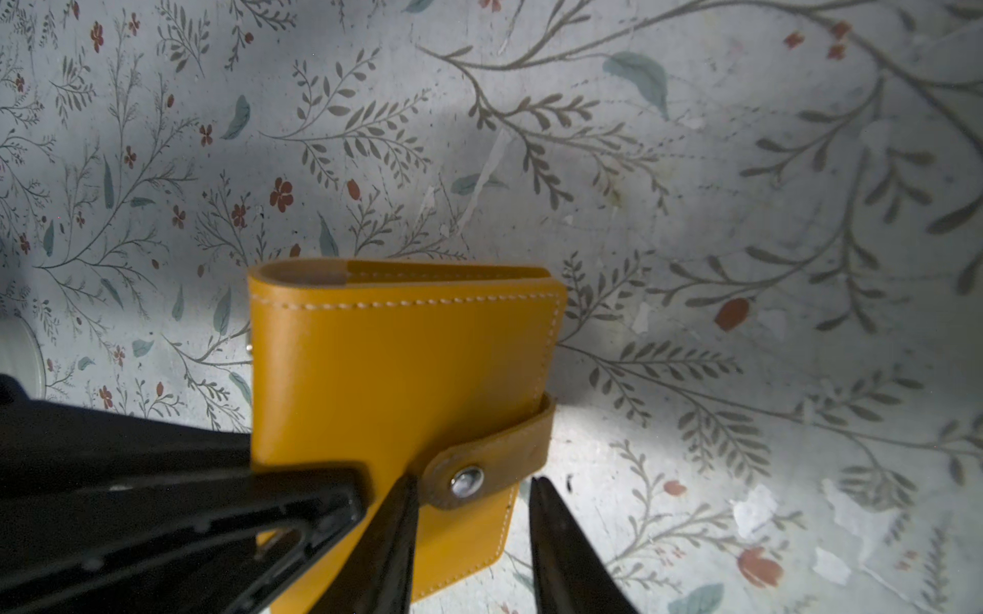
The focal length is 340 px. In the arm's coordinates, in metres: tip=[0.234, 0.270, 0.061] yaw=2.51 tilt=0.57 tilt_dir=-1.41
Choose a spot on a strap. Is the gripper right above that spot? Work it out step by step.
Strap: at (510, 453)
Where the gripper would land: (471, 496)
Error right in the image ~ 0.008 m
Error up in the image ~ 0.010 m
Image right, in the arm's axes = (cos(yaw), sin(yaw)) = (cos(2.51), sin(2.51)) = (-0.807, 0.590)
Image up, in the arm's axes = (-sin(yaw), cos(yaw)) = (-0.590, -0.807)
Move = error right * image right + error up * image up = 0.008 * (-0.807, 0.590) + 0.010 * (-0.590, -0.807) = (-0.012, -0.003) m
Goal = tip + move = (0.234, 0.270) + (-0.012, -0.003) = (0.222, 0.267) m
Distance to move = sqrt((-0.012)**2 + (-0.003)**2) = 0.012 m
Lined up (within 0.02 m)? 0.012 < 0.02, so yes
